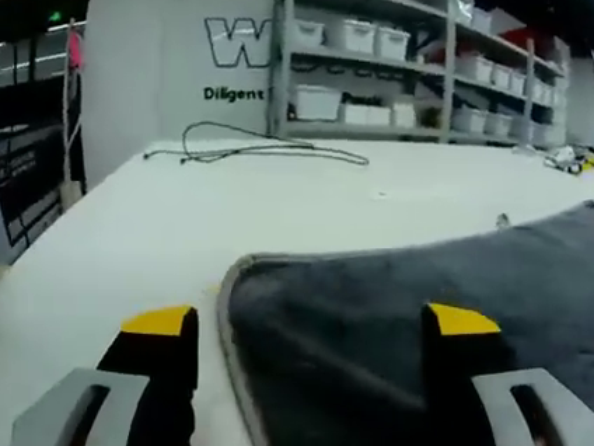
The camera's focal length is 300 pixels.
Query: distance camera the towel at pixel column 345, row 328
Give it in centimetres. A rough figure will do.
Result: 19 centimetres
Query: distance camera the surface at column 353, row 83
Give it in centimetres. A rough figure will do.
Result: 261 centimetres
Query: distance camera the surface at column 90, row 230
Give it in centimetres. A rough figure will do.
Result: 29 centimetres
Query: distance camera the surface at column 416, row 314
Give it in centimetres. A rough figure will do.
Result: 20 centimetres
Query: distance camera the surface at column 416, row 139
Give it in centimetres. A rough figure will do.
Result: 287 centimetres
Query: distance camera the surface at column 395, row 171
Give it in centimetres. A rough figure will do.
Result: 63 centimetres
